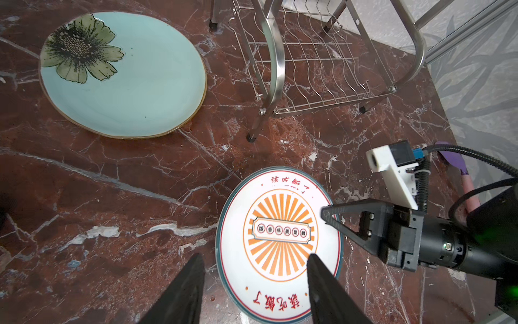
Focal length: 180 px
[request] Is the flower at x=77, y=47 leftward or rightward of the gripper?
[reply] For the flower at x=77, y=47, it's left.
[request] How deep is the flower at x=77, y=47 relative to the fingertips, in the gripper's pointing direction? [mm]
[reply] Roughly 233 mm ahead of the tips.
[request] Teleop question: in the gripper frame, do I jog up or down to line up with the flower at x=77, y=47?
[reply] Shift up.
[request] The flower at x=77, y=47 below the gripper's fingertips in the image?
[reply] No.
